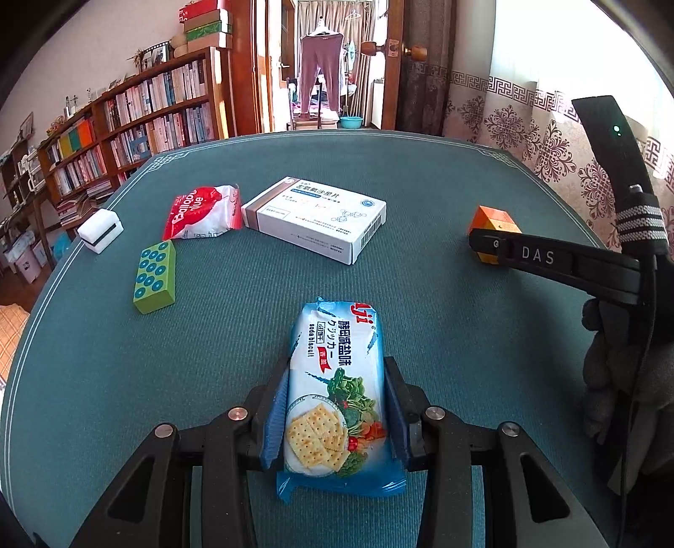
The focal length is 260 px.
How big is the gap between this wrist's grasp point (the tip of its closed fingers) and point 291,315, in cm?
4.3

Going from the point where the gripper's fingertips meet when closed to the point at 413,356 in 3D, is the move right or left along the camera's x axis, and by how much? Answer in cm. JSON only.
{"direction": "right", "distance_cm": 4.1}

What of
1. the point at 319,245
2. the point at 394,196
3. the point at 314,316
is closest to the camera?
the point at 314,316

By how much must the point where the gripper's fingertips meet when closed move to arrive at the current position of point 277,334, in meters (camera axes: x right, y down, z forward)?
(-0.034, -0.013, 0.012)

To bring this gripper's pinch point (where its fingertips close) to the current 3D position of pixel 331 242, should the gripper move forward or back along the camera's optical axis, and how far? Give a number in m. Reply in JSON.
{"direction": "forward", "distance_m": 0.042}

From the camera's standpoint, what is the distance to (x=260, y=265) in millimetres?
178

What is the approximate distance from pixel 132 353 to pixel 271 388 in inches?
4.52

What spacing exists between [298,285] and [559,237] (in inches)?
12.23

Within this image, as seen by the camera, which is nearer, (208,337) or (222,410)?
(222,410)

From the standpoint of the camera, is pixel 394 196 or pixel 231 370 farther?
pixel 394 196

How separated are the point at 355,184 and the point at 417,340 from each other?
0.190 metres

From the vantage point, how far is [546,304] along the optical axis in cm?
16.1

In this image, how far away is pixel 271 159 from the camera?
30.9 cm

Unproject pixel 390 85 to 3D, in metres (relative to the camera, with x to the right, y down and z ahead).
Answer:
(0.136, -0.556, 0.509)

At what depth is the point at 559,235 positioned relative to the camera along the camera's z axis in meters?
0.233

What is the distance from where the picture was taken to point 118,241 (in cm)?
20.2

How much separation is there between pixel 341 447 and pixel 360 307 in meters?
0.066

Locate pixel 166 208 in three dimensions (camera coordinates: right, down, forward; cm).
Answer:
(-19.6, -10.0, 23.6)

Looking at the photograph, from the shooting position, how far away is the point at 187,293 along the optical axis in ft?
0.526

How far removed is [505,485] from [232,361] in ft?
0.441

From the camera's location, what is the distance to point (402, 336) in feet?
0.473

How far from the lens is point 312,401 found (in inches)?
3.80

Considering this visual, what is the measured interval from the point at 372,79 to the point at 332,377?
15.069 ft

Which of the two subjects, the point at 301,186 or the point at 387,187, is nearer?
the point at 301,186

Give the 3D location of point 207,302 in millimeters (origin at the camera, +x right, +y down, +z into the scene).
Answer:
(-87, 4, 156)

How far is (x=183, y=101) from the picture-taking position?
0.834m

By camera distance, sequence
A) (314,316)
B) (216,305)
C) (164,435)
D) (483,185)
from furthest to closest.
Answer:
(483,185)
(216,305)
(314,316)
(164,435)
